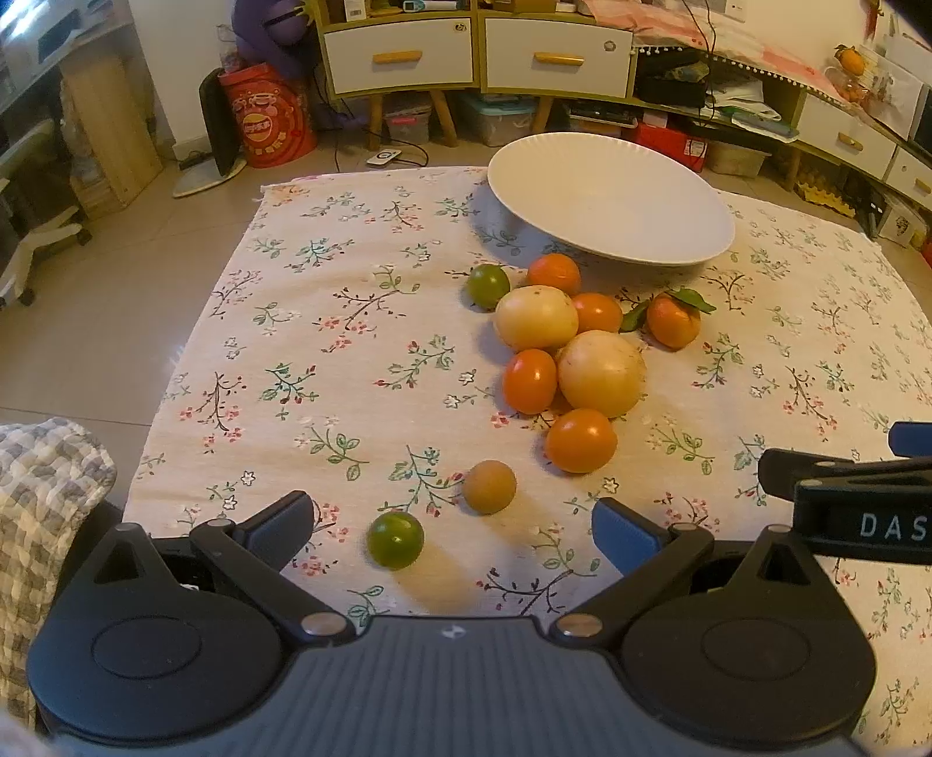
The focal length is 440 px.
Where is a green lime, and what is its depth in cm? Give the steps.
Location: (489, 285)
Opposite edges: (472, 302), (501, 267)
Size in the image = sqrt((501 - 472)**2 + (302 - 267)**2) = 45 px
Physical size ~ 3.0 cm
Depth = focal length * physical size / size in the image = 440 * 3.0 / 45 = 29.3 cm
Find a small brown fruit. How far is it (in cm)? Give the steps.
Location: (489, 486)
Opposite edges: (469, 507), (509, 467)
Size in the image = sqrt((509 - 469)**2 + (507 - 467)**2) = 57 px
Physical size ~ 2.7 cm
Depth = focal length * physical size / size in the image = 440 * 2.7 / 57 = 20.8 cm
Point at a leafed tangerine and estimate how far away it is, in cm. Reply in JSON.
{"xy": [674, 321], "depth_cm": 25.1}
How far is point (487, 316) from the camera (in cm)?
28.6
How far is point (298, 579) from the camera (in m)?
0.19
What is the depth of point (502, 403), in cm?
24.9
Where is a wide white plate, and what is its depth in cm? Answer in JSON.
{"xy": [610, 204], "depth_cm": 35.0}
